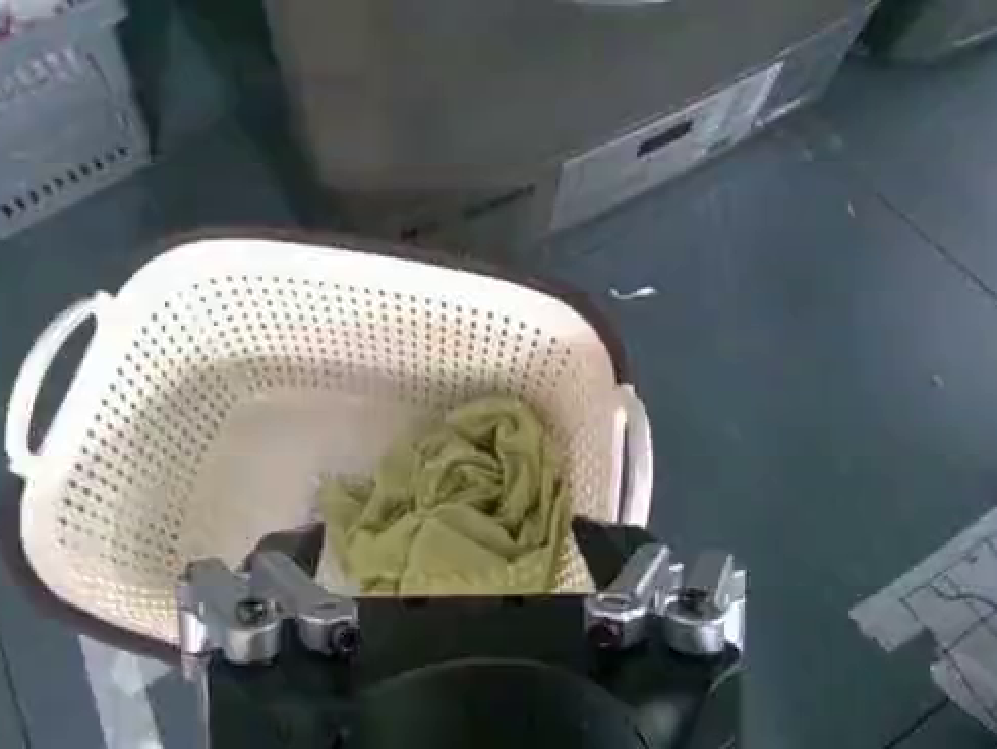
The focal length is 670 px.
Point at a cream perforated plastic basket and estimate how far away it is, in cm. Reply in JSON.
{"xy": [277, 353], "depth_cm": 60.2}
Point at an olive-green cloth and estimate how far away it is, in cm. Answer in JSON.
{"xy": [454, 524], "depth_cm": 51.3}
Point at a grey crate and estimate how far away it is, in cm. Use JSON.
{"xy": [11, 131], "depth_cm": 61.9}
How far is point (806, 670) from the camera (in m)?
0.531
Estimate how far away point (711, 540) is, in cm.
57.9
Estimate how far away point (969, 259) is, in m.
0.700
